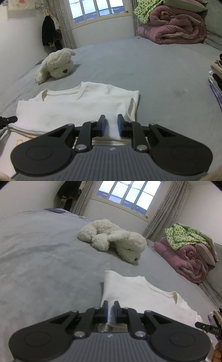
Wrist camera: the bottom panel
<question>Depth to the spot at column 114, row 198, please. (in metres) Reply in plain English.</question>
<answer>Relative to the camera, the spot at column 114, row 198 sits at a depth of 1.817 metres.</answer>
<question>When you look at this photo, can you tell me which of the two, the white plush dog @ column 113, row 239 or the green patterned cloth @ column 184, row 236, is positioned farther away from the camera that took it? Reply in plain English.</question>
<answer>As for the white plush dog @ column 113, row 239 and the green patterned cloth @ column 184, row 236, the farther away is the green patterned cloth.</answer>
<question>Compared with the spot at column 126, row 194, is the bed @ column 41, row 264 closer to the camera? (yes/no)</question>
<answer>Yes</answer>
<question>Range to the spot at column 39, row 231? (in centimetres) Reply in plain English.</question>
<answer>The spot at column 39, row 231 sits 27.5 centimetres from the camera.</answer>
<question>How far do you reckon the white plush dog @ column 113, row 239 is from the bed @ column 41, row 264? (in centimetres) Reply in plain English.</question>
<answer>The distance separating the white plush dog @ column 113, row 239 and the bed @ column 41, row 264 is roughly 24.4 centimetres.</answer>
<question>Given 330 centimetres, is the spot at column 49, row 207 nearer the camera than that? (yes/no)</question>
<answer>Yes</answer>
